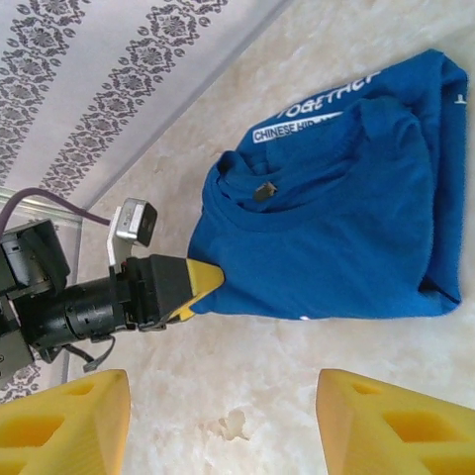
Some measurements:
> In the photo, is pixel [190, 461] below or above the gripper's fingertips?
below
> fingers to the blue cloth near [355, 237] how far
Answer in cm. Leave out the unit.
17.7
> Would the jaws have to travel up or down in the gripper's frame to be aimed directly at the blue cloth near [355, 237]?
down
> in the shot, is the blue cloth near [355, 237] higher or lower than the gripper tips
higher
